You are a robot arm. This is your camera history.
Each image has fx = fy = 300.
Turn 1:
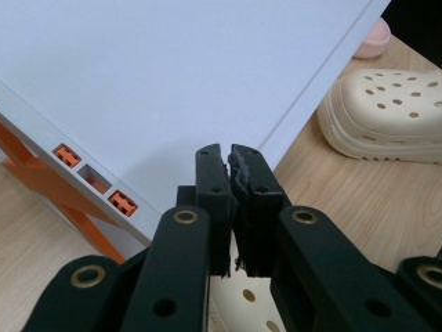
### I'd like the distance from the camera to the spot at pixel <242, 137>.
The depth of the spot at pixel <242, 137> is 0.121m.

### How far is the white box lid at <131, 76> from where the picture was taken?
The white box lid at <131, 76> lies at roughly 0.121m from the camera.

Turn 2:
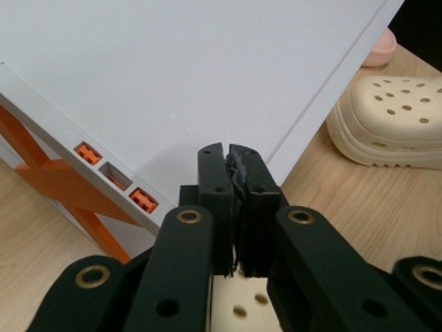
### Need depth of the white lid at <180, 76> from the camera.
The range from the camera to the white lid at <180, 76> is 0.127m.

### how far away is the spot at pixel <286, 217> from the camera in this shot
The depth of the spot at pixel <286, 217> is 0.071m.

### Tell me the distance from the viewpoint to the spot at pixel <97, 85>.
The distance from the camera to the spot at pixel <97, 85> is 0.115m.

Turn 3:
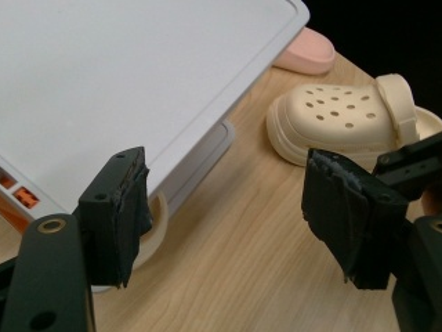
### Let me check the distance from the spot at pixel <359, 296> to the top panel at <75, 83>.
The segment joining the spot at pixel <359, 296> and the top panel at <75, 83> has a length of 0.338m.

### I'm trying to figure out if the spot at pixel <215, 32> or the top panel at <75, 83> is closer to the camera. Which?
Between the spot at pixel <215, 32> and the top panel at <75, 83>, the lens is nearest to the top panel at <75, 83>.

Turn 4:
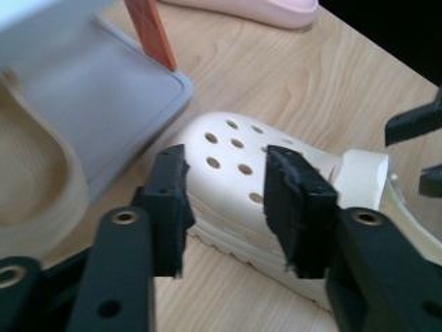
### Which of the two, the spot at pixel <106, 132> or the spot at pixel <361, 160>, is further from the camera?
Checking the spot at pixel <106, 132> against the spot at pixel <361, 160>, the farther from the camera turns out to be the spot at pixel <106, 132>.

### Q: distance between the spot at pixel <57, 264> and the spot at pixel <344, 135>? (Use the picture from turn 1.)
The segment joining the spot at pixel <57, 264> and the spot at pixel <344, 135> has a length of 0.311m.

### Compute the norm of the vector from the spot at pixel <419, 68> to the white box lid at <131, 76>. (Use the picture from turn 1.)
The distance of the spot at pixel <419, 68> from the white box lid at <131, 76> is about 0.509m.

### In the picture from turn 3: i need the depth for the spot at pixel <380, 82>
The depth of the spot at pixel <380, 82> is 0.365m.

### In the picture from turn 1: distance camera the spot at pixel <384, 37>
Along the camera's viewing axis, the spot at pixel <384, 37> is 0.449m out.

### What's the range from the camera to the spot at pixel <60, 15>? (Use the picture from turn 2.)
The camera depth at the spot at pixel <60, 15> is 0.125m.

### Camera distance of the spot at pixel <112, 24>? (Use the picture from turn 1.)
The spot at pixel <112, 24> sits 0.129m from the camera.

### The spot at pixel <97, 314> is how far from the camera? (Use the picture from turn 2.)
The distance between the lens and the spot at pixel <97, 314> is 0.047m.

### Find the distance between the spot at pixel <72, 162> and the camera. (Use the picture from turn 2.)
In camera coordinates, the spot at pixel <72, 162> has a depth of 0.094m.

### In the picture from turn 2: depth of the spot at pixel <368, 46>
The estimated depth of the spot at pixel <368, 46> from the camera is 0.173m.

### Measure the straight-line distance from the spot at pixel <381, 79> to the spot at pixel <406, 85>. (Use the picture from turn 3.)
The vector from the spot at pixel <381, 79> to the spot at pixel <406, 85> has a length of 0.027m.

